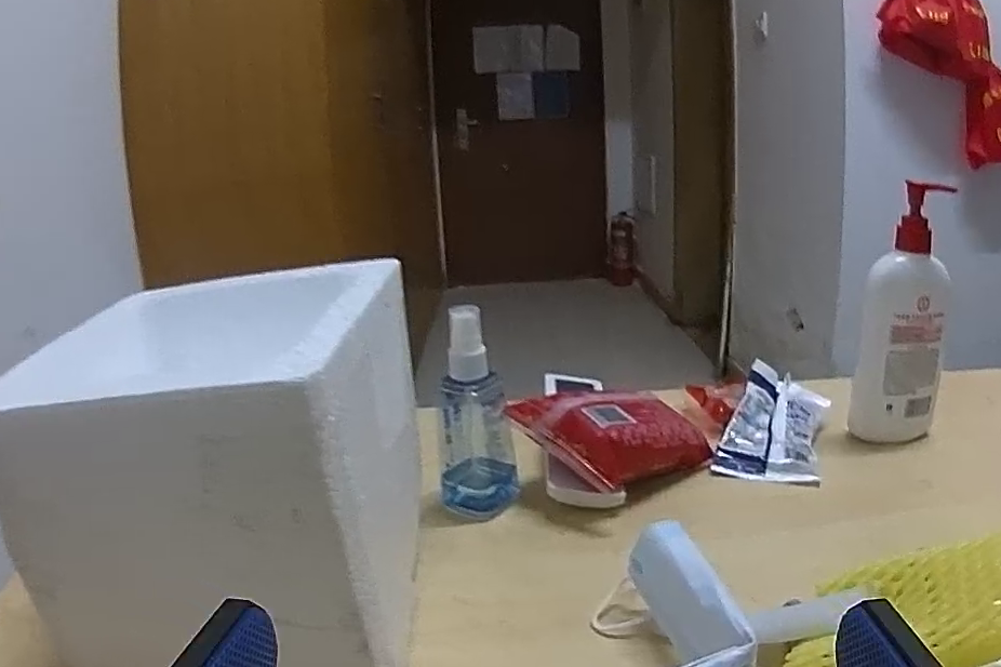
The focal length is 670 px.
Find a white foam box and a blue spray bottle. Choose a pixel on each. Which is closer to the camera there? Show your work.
White foam box: pixel (204, 479), depth ~ 20.5 cm
Blue spray bottle: pixel (475, 441), depth ~ 39.9 cm
Depths: 20.5 < 39.9
Answer: white foam box
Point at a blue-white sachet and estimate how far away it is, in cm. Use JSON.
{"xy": [772, 430], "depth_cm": 46.5}
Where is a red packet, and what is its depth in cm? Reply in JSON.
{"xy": [615, 436], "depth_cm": 38.7}
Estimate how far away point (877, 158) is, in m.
1.47
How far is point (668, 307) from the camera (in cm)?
337.5
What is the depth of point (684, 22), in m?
2.62
